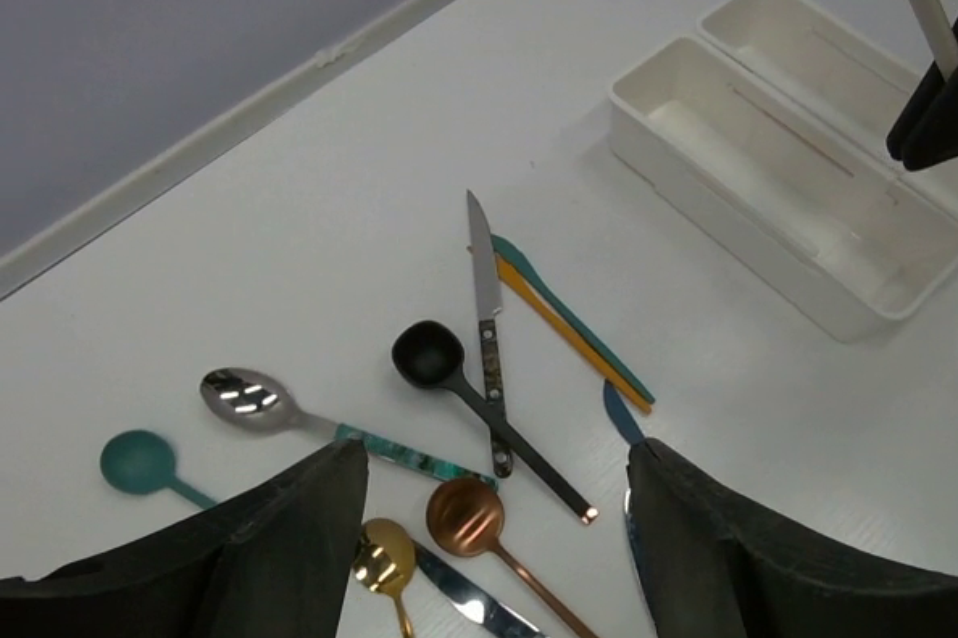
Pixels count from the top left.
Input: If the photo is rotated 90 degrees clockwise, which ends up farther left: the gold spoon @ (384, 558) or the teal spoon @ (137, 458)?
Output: The gold spoon.
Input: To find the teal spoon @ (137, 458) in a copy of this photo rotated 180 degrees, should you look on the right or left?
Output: Right.
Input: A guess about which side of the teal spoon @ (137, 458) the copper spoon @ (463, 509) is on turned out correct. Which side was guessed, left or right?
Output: Right.
